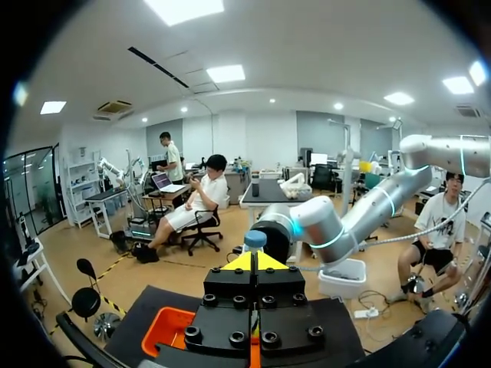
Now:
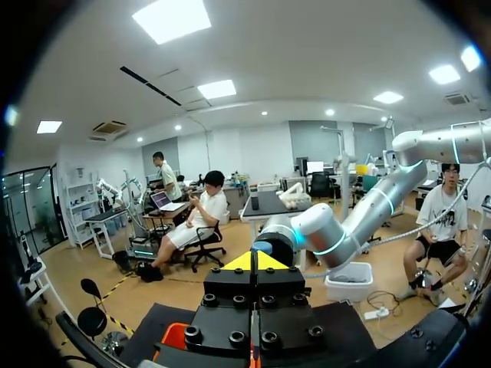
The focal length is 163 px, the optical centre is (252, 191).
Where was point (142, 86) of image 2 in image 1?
[150, 66]
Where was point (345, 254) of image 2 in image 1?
[342, 250]
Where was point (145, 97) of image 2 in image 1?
[152, 78]
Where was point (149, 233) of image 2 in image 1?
[147, 214]
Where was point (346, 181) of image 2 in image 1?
[348, 176]
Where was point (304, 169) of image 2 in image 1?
[308, 160]
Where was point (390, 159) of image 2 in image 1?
[394, 160]
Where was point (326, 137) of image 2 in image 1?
[332, 130]
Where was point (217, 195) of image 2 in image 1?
[218, 179]
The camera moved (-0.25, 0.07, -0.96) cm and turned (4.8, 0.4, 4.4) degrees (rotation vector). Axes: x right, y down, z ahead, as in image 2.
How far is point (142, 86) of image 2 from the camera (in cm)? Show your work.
Match in image 1: (150, 66)
Lens distortion: too large to triangulate
Depth by eye ~ 158.2 cm
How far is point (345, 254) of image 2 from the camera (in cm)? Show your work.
Match in image 1: (342, 250)
Lens distortion: too large to triangulate
Depth by eye ~ 33.2 cm
